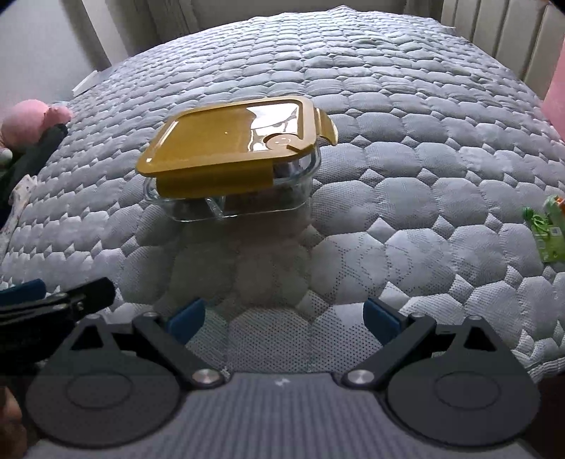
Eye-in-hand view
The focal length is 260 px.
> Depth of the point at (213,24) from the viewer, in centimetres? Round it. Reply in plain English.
The depth of the point at (213,24) is 146 centimetres.
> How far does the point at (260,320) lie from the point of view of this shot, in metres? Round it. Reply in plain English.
Measured from the camera, the point at (260,320) is 0.21 metres away.
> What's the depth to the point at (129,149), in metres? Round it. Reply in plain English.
In this image, the depth of the point at (129,149) is roughly 0.41 metres.
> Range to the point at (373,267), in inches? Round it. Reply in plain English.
Along the camera's viewing axis, the point at (373,267) is 9 inches out.
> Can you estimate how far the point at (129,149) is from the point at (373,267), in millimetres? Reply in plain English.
The real-world distance between the point at (373,267) and the point at (129,149) is approximately 447 millimetres.
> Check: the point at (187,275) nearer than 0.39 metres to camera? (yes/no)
yes
